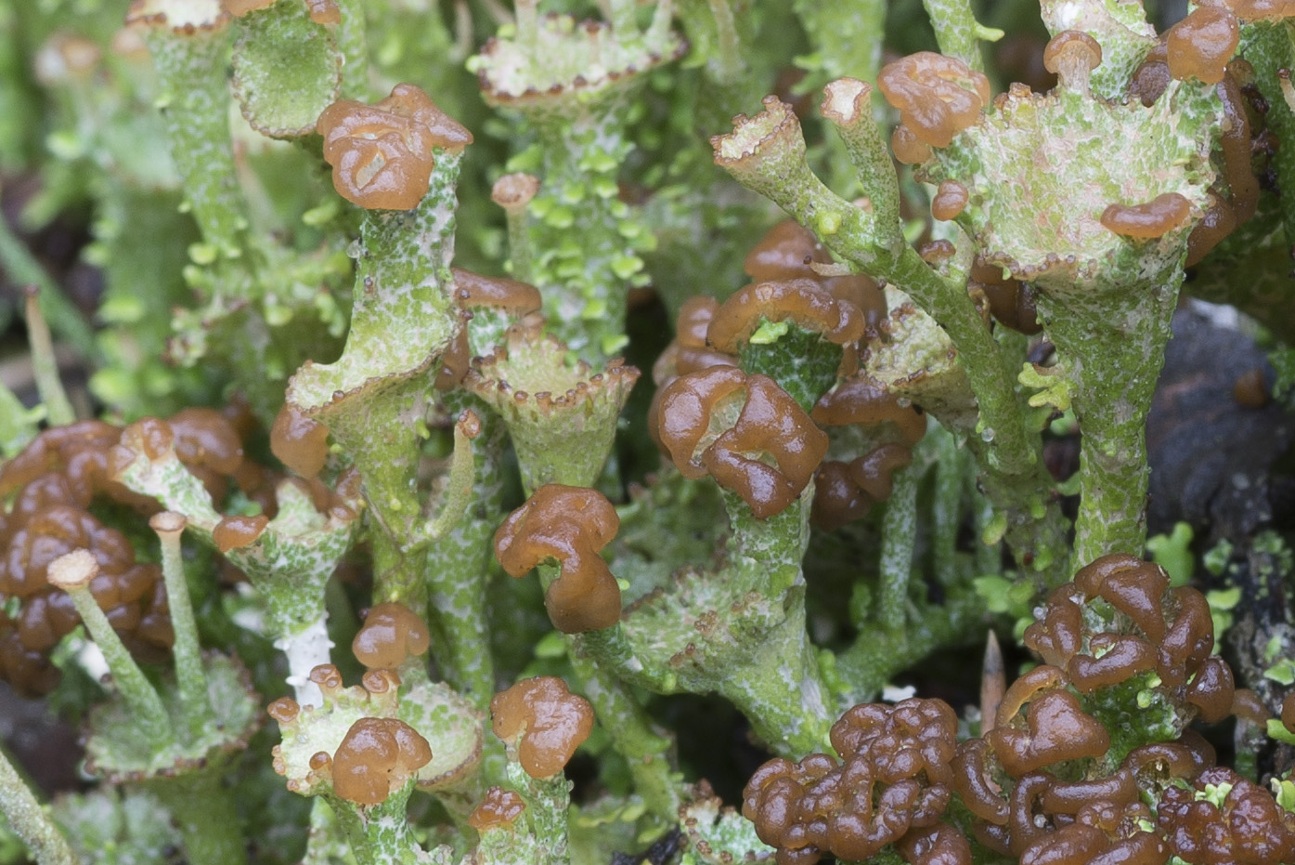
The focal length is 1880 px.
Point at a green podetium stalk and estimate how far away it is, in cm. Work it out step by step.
Pixel: (1092, 253)
Opposite edges: (1072, 35), (1123, 549)
Apparent span = √((1123 − 1072)² + (549 − 35)²) = 517 px
True span ≈ 1.3 cm
Distance from the camera = focal length × true span ÷ apparent span = 1880 × 1.3 ÷ 517 = 4.7 cm
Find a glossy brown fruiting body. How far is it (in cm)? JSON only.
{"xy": [783, 308], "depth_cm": 5.0}
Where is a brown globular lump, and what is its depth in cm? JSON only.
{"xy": [741, 439], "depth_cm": 4.9}
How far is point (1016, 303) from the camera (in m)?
0.050
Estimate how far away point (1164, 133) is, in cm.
4.6
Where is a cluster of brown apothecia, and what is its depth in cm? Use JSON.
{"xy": [768, 405], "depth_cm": 4.8}
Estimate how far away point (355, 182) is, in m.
0.048
